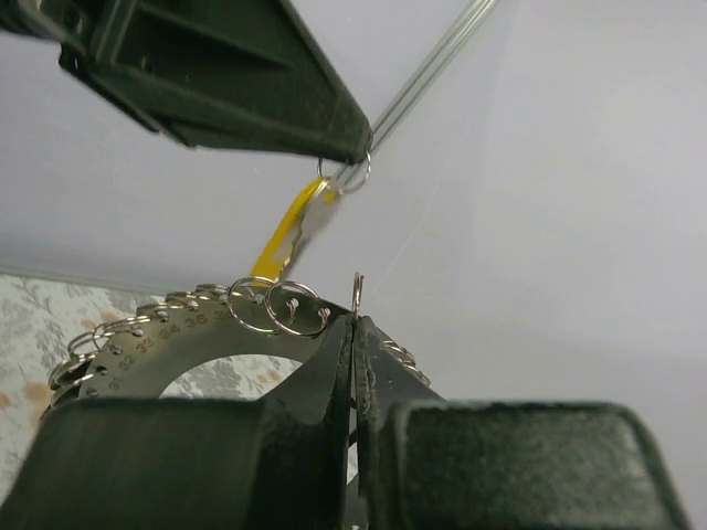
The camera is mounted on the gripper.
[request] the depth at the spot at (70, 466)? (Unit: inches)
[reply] Approximately 1.2in
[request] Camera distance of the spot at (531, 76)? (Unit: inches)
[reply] Approximately 29.5in
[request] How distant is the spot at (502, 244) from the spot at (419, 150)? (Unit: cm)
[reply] Approximately 25.8cm
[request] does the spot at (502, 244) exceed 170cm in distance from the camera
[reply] No
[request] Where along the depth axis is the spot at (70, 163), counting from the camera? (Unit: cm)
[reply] Approximately 60.8cm
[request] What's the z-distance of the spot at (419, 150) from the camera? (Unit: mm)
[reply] Approximately 851mm
